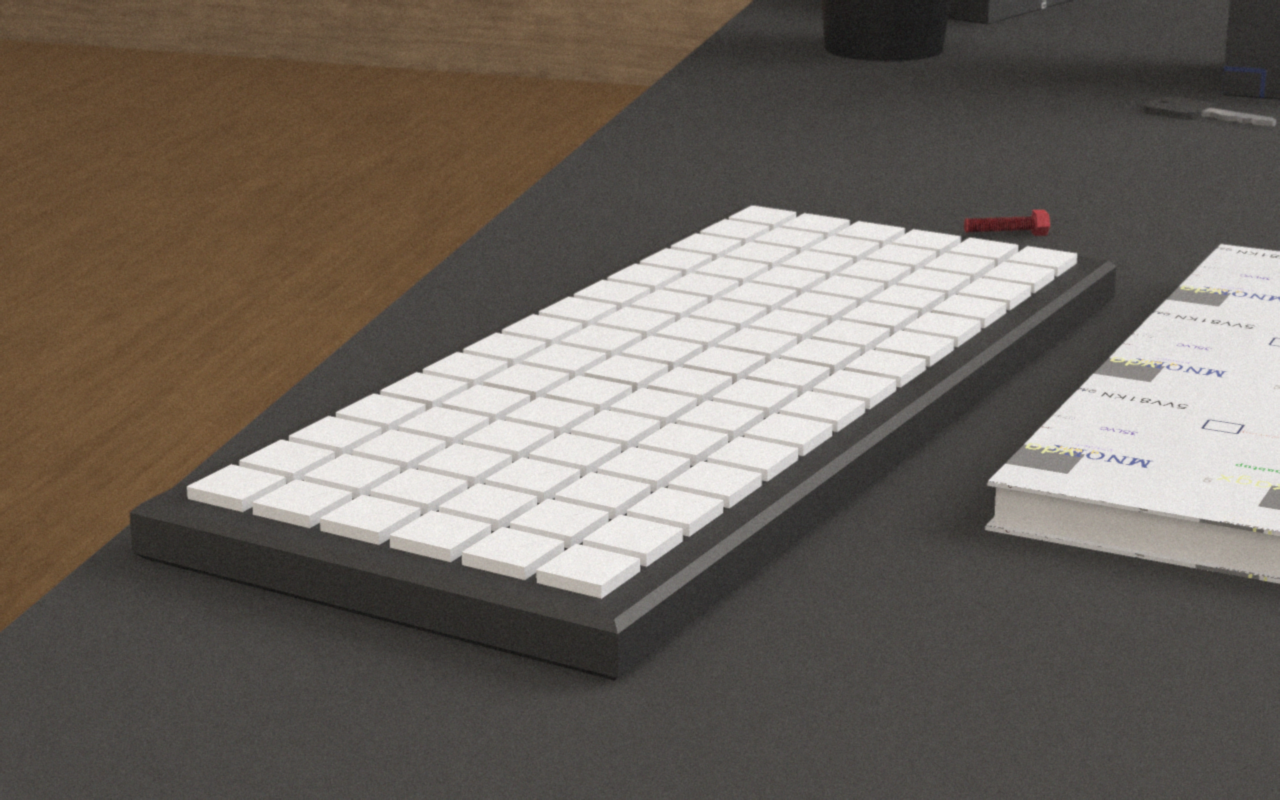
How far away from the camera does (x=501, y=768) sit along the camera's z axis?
46.7 cm

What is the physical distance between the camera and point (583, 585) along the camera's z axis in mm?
509

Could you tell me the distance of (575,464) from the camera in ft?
1.878

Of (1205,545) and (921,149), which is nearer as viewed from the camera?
(1205,545)

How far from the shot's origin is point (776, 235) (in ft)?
2.479

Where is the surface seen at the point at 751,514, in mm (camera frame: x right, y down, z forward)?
(25, 26, 551)

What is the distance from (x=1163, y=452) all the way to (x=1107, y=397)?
0.132ft

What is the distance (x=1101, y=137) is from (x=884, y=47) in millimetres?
159

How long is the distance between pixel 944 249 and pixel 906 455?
143 millimetres

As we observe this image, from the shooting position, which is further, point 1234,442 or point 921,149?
point 921,149

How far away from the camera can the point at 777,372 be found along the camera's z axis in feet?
2.079

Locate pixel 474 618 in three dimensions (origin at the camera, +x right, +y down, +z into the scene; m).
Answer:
(-0.035, 0.046, 0.514)

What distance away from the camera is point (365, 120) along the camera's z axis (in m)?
4.130

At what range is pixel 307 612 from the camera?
534 mm

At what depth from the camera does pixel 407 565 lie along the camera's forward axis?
20.62 inches

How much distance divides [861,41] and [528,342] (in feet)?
1.528

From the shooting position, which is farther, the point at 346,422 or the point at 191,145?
the point at 191,145
